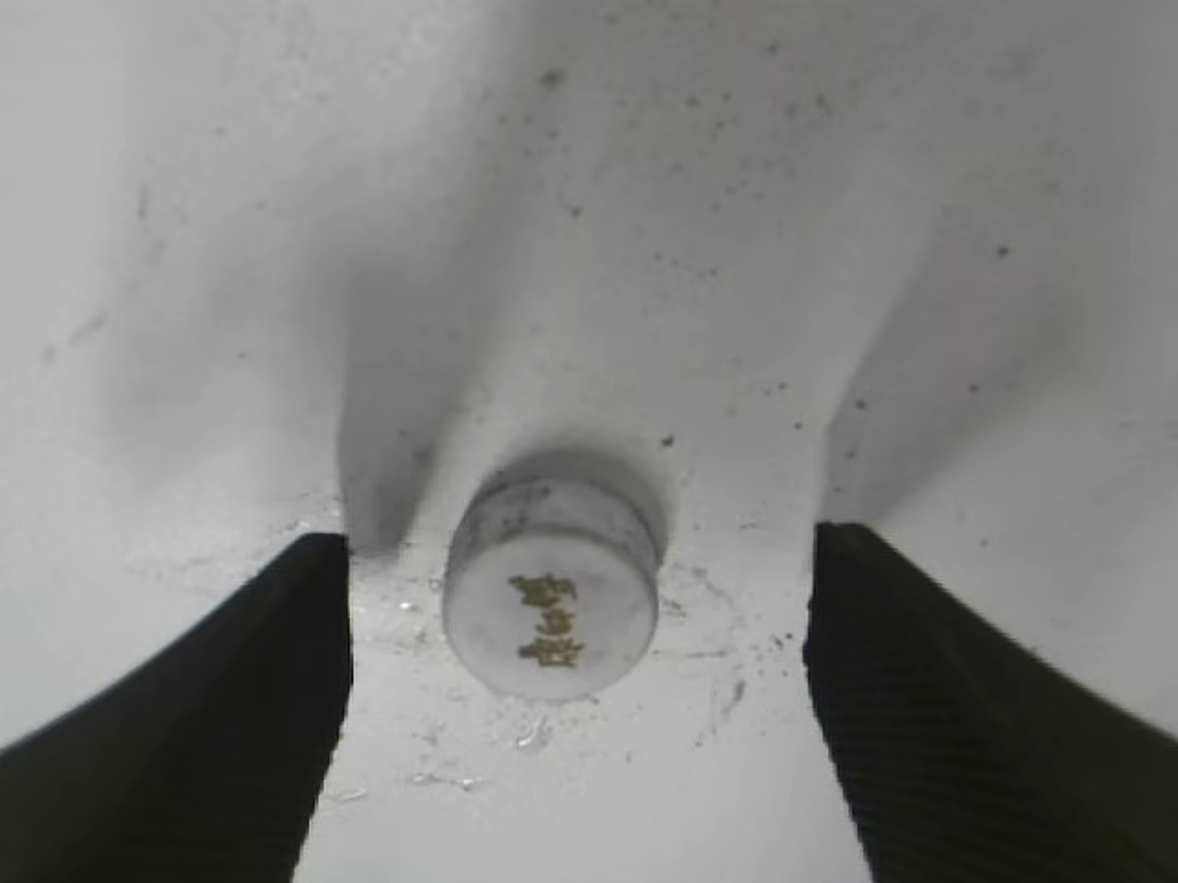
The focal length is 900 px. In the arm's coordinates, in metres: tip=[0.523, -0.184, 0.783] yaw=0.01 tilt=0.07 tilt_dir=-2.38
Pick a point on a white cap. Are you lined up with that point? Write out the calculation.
White cap: at (551, 611)
Spot straight below the gripper: (584, 597)
Gap right in the image ≈ -0.004 m
Gap up in the image ≈ 0.001 m
Image right, in the arm's axes = (cos(yaw), sin(yaw)) = (cos(0.01), sin(0.01)) = (1.000, 0.010)
Image up, in the arm's axes = (-sin(yaw), cos(yaw)) = (-0.010, 1.000)
Move = gap right × image right + gap up × image up = -0.004 × (1.000, 0.010) + 0.001 × (-0.010, 1.000) = (-0.004, 0.001) m
Goal = tip + move = (0.523, -0.184) + (-0.004, 0.001) = (0.519, -0.183) m
Length of the move = √((-0.004)² + 0.001²) = 0.004 m
Lined up (within 0.02 m)? 0.004 < 0.02, so yes
